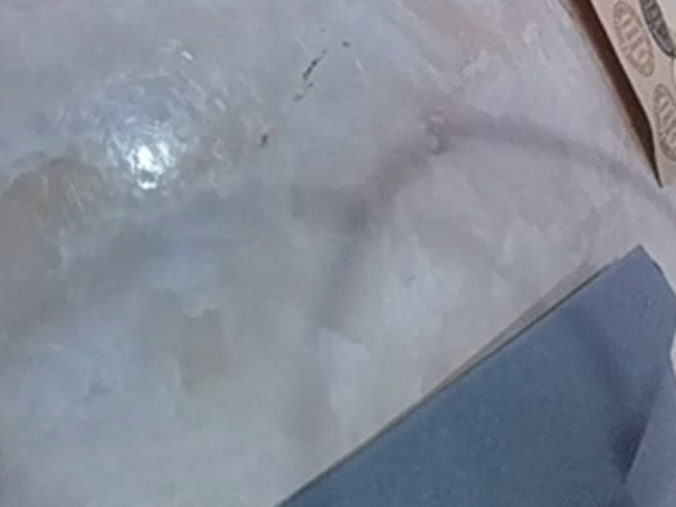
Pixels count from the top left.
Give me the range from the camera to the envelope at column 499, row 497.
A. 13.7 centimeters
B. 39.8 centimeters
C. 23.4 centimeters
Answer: A
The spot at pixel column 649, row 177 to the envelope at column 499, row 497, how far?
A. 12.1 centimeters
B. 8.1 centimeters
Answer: A
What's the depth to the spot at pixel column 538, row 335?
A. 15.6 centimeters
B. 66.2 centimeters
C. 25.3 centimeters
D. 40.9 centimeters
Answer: A
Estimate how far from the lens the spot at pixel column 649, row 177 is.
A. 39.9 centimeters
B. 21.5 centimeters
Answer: B
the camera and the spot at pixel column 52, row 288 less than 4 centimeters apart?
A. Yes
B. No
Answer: B
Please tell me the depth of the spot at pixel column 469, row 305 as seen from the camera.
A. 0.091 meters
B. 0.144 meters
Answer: B
